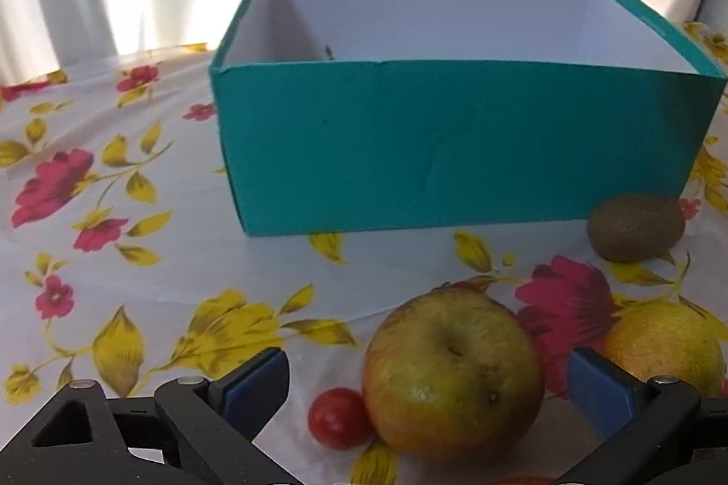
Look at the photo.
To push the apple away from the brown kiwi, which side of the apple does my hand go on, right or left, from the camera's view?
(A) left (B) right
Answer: (B) right
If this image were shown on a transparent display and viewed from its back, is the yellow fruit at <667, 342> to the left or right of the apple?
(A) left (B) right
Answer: (A) left
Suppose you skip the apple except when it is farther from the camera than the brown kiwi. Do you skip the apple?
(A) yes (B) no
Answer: (A) yes
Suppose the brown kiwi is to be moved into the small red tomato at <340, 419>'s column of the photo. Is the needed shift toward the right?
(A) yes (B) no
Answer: (B) no
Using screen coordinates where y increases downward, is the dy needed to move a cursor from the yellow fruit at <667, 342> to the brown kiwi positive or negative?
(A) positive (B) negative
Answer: (B) negative
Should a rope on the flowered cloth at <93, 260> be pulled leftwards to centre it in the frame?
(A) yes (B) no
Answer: (B) no
